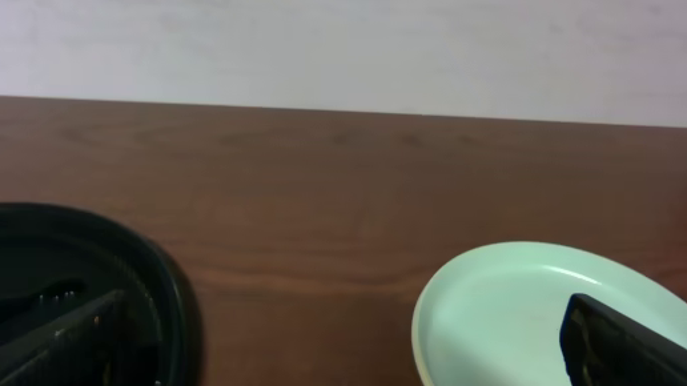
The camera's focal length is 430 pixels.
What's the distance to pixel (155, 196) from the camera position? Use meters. 0.415
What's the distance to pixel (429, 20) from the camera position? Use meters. 0.530
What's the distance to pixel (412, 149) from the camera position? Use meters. 0.512
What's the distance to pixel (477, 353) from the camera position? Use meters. 0.280
